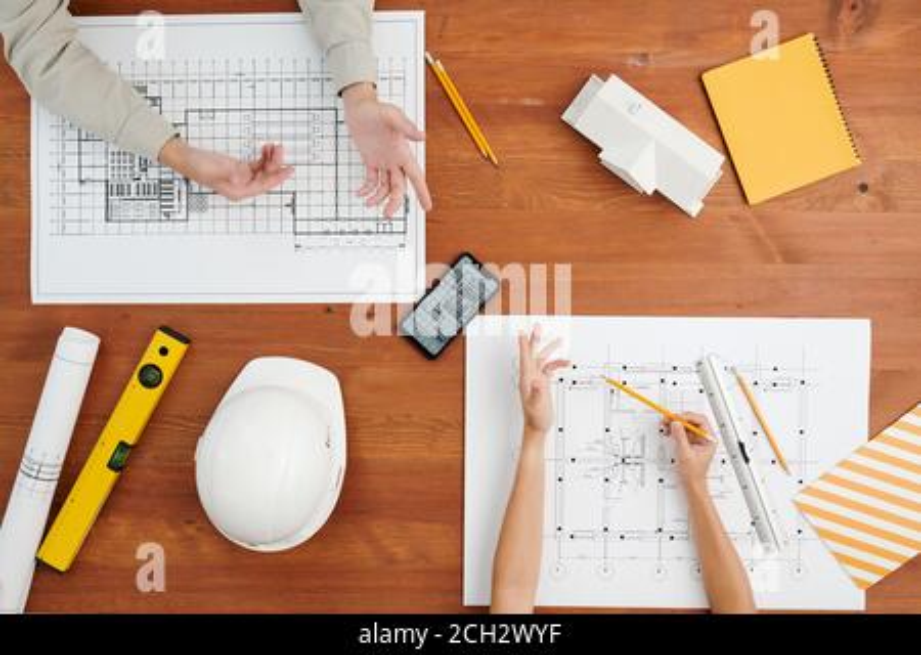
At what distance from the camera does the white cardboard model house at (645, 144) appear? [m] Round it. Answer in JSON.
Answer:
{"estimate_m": 1.95}
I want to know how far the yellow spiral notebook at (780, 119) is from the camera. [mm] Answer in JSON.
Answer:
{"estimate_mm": 1984}
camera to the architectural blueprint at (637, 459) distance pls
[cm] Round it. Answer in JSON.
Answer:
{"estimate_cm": 202}
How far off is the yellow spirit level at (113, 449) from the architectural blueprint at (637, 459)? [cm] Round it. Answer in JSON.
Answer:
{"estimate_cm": 78}
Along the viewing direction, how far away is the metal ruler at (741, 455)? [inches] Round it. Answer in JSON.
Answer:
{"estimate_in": 78}
